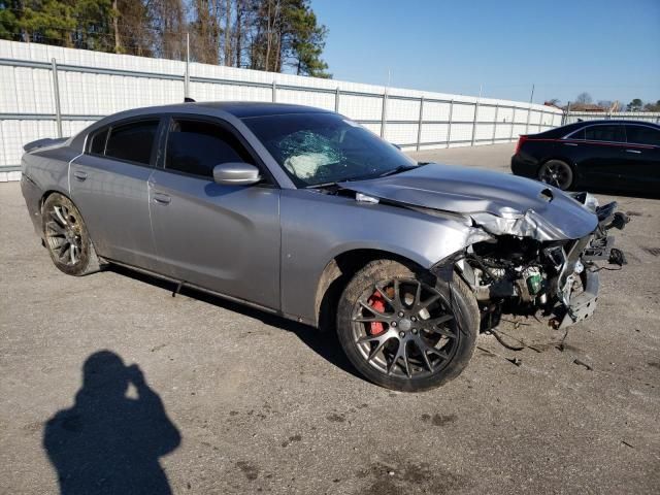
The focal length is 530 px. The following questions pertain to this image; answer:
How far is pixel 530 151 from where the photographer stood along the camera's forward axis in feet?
35.5

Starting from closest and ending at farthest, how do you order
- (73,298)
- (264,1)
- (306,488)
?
(306,488) → (73,298) → (264,1)

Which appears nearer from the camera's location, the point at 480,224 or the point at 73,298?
the point at 480,224

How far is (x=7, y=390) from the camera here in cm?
307

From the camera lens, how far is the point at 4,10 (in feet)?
82.2

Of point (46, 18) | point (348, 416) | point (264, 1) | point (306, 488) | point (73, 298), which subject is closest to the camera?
point (306, 488)

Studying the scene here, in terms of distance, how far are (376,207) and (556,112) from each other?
1666 inches

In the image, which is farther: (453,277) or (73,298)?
(73,298)

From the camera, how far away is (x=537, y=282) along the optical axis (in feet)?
10.3

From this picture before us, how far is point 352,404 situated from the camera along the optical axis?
3.01 meters

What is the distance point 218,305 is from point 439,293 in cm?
212

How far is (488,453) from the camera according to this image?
261cm

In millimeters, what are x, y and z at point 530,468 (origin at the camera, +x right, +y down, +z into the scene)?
(954, 1052, 2500)

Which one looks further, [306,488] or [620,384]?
[620,384]

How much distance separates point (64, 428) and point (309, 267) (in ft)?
5.22

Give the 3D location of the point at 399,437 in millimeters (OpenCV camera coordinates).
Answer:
(360, 983, 2717)

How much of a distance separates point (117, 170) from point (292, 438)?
2.75 metres

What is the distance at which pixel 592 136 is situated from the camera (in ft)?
33.7

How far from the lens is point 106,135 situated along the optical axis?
15.2 feet

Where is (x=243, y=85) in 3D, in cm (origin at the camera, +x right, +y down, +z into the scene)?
(-239, -450, 1457)

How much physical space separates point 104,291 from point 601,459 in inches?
158

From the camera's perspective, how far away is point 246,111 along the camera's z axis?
12.9 feet

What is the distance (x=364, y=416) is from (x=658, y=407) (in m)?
1.71
